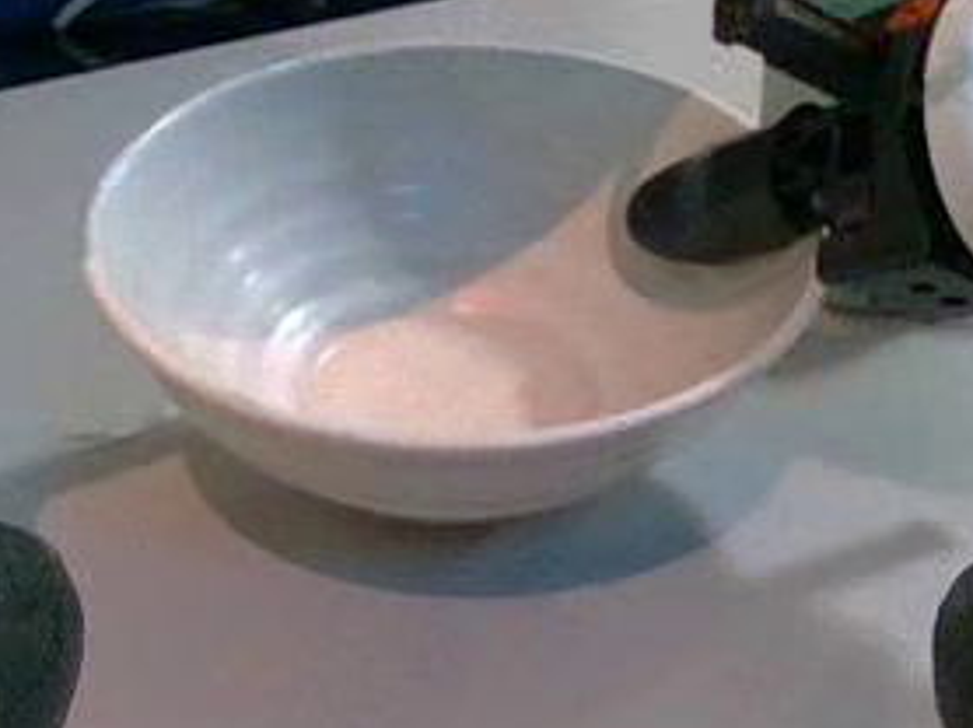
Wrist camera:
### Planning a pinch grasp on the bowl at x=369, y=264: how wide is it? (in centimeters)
Looks like 15.4 cm.

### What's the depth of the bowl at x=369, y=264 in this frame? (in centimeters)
It's about 38.5 cm away.

